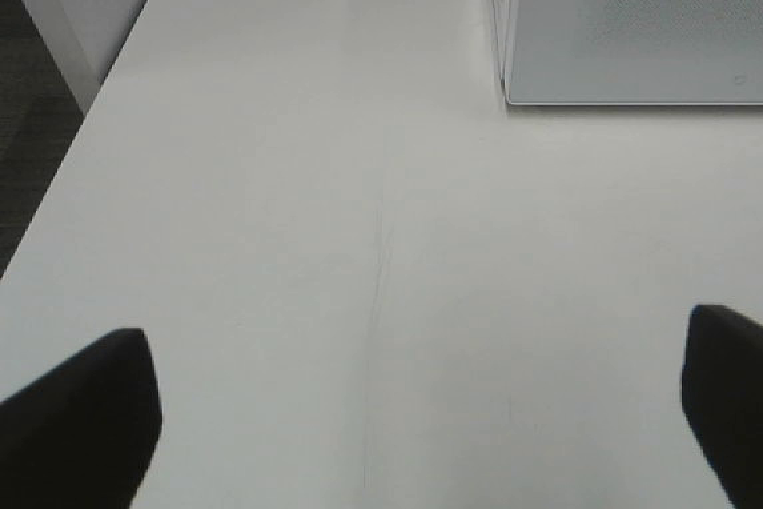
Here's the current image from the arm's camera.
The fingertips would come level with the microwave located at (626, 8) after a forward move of 38 cm.
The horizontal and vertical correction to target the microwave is 15 cm right and 3 cm up.
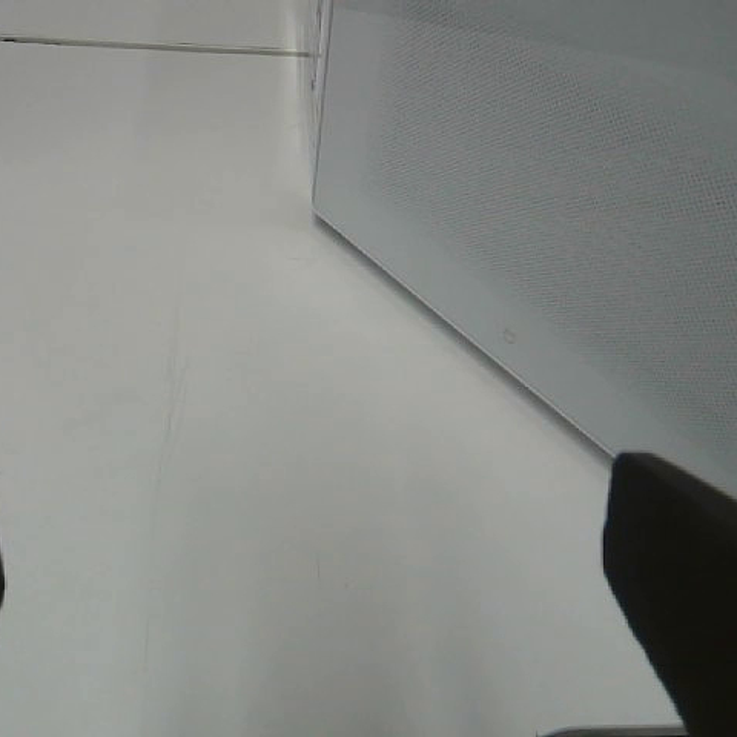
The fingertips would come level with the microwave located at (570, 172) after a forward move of 25 cm.
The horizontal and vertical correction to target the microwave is 12 cm right and 2 cm up.
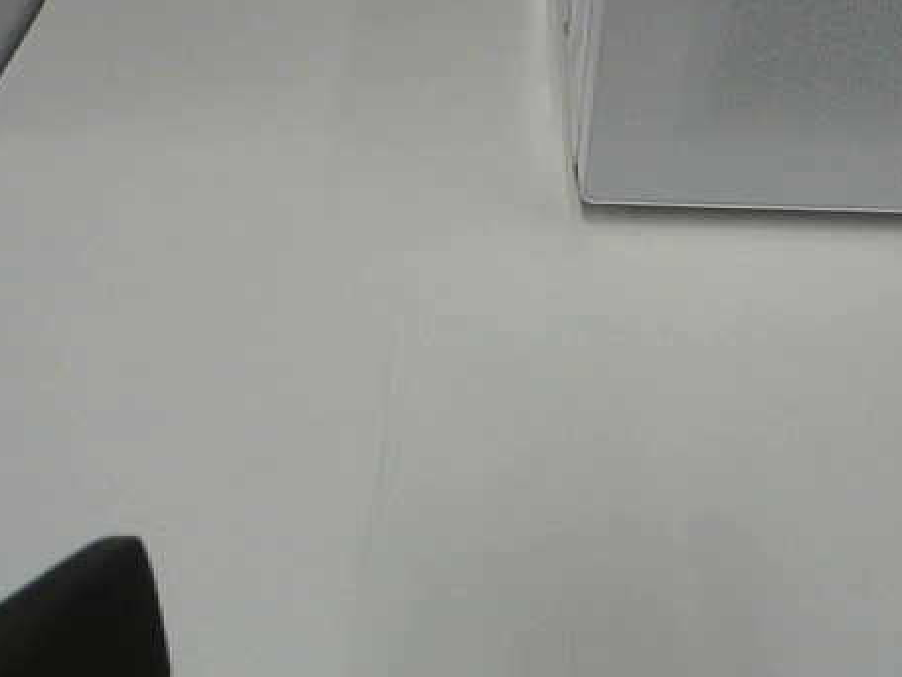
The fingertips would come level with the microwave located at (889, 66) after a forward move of 37 cm.
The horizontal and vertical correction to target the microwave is 16 cm right and 3 cm up.
